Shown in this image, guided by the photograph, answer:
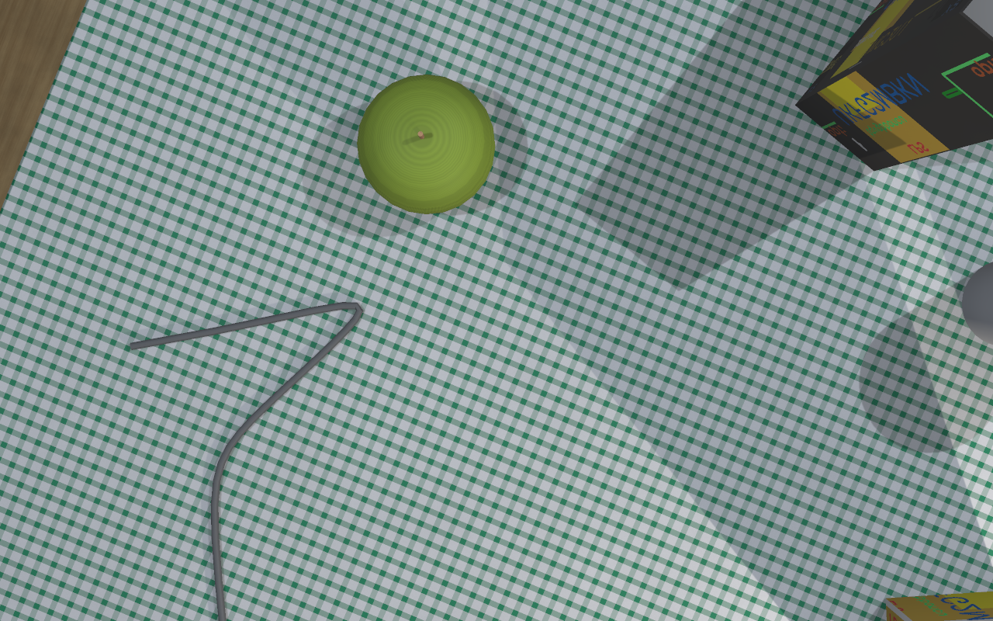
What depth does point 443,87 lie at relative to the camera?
0.52 metres

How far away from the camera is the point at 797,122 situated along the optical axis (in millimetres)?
573

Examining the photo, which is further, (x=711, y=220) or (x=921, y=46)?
(x=711, y=220)

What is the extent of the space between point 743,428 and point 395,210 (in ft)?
0.77

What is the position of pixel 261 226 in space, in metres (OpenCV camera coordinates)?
(-0.133, -0.048, 0.576)

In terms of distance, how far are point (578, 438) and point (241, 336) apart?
7.88 inches

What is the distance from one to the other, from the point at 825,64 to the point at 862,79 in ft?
0.33

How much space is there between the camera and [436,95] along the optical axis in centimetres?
51.2

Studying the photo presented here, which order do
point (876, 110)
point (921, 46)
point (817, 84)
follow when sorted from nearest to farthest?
1. point (921, 46)
2. point (876, 110)
3. point (817, 84)

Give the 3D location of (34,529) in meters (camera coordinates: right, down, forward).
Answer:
(-0.264, 0.125, 0.582)

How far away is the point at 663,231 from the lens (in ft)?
1.89

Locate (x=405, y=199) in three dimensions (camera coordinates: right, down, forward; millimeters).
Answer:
(-47, -57, 524)

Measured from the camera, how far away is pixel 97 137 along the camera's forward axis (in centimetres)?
57.4

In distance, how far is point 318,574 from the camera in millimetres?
583

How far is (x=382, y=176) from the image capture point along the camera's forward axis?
519 millimetres

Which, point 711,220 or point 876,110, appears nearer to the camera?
point 876,110

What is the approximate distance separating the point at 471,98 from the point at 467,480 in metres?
0.21

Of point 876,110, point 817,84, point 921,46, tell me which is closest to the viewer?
point 921,46

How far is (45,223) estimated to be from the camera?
57.6cm

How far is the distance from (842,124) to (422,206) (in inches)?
9.03

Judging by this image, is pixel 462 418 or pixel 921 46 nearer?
pixel 921 46

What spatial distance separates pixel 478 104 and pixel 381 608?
28.9 cm

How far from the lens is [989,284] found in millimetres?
543
